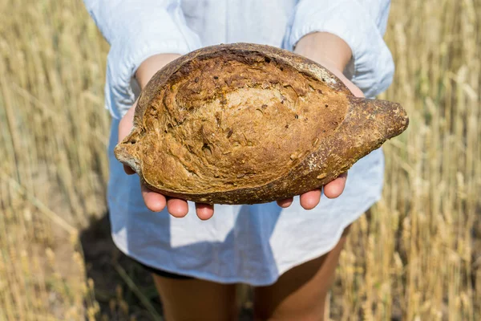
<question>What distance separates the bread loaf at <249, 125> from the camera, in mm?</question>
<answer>738 mm</answer>
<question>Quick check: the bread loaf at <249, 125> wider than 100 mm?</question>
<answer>Yes</answer>
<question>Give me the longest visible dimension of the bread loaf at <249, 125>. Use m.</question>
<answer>0.265 m</answer>
